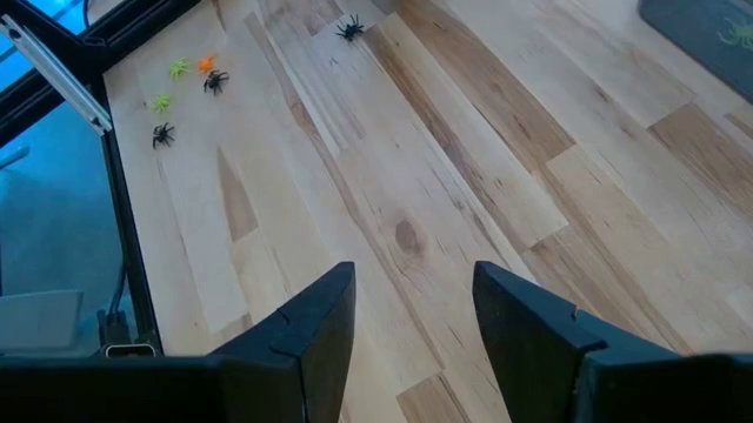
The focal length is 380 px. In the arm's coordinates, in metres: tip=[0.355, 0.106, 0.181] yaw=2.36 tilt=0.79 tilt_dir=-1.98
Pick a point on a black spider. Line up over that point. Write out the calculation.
Black spider: pixel (354, 28)
Where the gripper would land: (489, 323)
Error right in the image: about -0.110 m
Error up in the image: about 0.309 m
Image right, in the arm's axes = (cos(yaw), sin(yaw)) = (cos(2.36), sin(2.36)) = (-0.710, 0.704)
Image up, in the arm's axes = (-sin(yaw), cos(yaw)) = (-0.704, -0.710)
Move = error right * image right + error up * image up = -0.110 * (-0.710, 0.704) + 0.309 * (-0.704, -0.710) = (-0.139, -0.297) m
New position = tip + move = (0.355, 0.106) + (-0.139, -0.297) = (0.216, -0.191) m
Distance to move = sqrt((-0.139)^2 + (-0.297)^2) = 0.328 m
Lined up before moving (within 0.02 m)? 0.328 >= 0.02, so no
